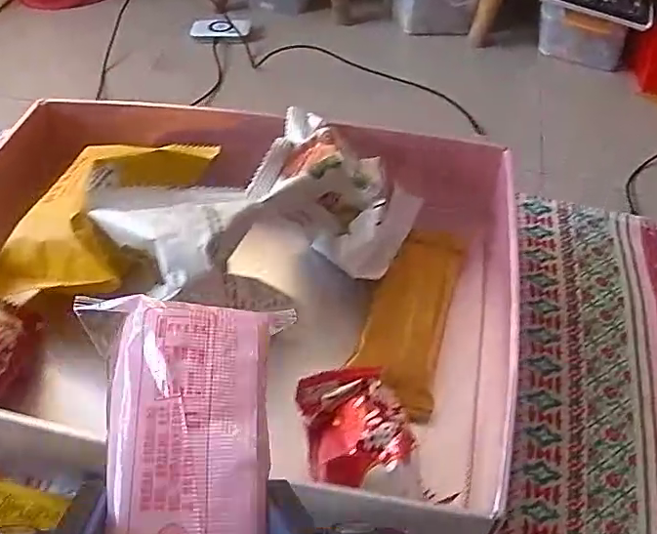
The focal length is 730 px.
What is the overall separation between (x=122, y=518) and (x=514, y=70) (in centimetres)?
113.0

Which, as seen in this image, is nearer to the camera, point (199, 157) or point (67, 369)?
point (67, 369)

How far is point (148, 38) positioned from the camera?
3.819 ft

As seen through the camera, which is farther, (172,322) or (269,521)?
(172,322)

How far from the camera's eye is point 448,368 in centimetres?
30.8

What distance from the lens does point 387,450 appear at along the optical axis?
0.793 feet

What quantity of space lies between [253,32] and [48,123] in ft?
2.83

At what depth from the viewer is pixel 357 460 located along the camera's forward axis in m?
0.24

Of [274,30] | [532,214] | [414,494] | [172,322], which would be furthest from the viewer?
[274,30]

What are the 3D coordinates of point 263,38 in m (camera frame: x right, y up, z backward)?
(-0.098, 0.380, -1.164)

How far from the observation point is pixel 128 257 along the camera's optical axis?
0.30 m

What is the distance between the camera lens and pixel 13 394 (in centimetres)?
28.9

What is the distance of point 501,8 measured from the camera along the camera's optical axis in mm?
1190

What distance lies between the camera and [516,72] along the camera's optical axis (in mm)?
1132

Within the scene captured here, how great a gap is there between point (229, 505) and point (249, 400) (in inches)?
0.88

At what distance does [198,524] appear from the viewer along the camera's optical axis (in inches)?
4.80

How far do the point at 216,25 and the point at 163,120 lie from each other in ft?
2.87

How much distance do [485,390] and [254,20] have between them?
105.3 cm

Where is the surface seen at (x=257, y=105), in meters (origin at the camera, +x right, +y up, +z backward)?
(-0.098, 0.233, -1.032)

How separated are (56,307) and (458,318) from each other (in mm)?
186

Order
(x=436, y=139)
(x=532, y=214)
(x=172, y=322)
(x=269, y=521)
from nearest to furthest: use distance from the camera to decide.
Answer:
(x=269, y=521) → (x=172, y=322) → (x=436, y=139) → (x=532, y=214)

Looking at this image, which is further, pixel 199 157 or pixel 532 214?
pixel 532 214

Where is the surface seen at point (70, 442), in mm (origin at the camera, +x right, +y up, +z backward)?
(-86, -59, -228)
